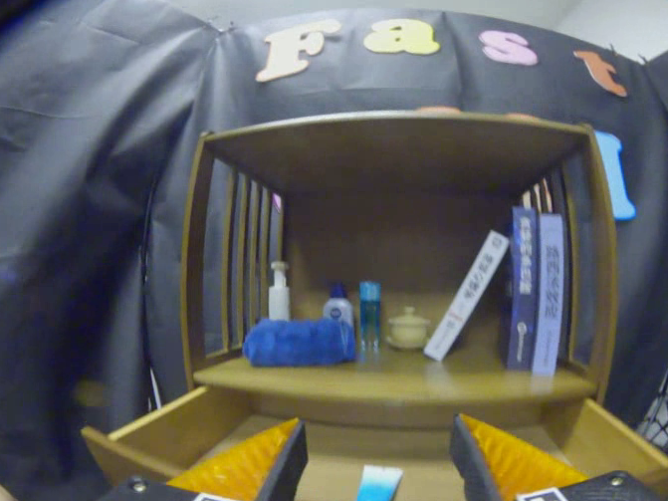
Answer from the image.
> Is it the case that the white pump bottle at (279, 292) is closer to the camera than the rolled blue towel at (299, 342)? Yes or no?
No
